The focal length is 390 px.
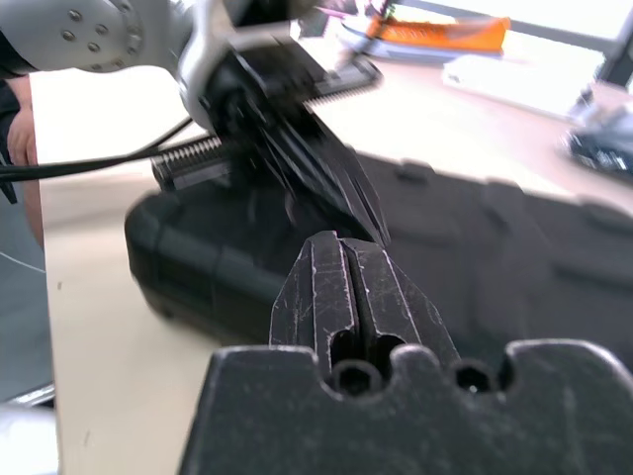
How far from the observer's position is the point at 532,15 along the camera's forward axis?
82.7 centimetres

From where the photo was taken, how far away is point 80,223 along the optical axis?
0.253 meters

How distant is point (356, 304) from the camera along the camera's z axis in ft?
0.230

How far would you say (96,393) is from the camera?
0.171 m

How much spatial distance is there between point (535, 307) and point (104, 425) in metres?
0.196

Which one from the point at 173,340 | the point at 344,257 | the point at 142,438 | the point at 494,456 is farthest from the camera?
the point at 173,340

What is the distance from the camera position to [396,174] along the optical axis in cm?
25.8

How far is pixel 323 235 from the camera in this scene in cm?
9.2

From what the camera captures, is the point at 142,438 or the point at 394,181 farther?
the point at 394,181

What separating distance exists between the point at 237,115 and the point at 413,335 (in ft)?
0.491

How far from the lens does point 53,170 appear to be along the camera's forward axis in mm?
275

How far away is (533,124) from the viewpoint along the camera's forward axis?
1.534ft

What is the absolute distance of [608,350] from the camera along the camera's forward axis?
160 millimetres

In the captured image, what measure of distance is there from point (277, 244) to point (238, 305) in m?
0.030

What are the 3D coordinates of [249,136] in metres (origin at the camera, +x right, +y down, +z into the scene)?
(-0.029, -0.047, 0.184)

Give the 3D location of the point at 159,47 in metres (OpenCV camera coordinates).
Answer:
(-0.082, -0.101, 0.208)

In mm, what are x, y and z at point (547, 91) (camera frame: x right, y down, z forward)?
(316, -194, 518)

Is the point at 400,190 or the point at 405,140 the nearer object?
the point at 400,190

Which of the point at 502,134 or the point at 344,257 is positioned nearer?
the point at 344,257

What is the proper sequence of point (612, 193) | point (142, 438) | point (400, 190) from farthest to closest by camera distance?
point (612, 193) > point (400, 190) > point (142, 438)

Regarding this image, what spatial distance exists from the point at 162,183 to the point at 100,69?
9.5 centimetres

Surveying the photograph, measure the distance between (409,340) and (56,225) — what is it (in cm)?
26.2

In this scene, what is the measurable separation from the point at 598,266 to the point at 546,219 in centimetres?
3.8
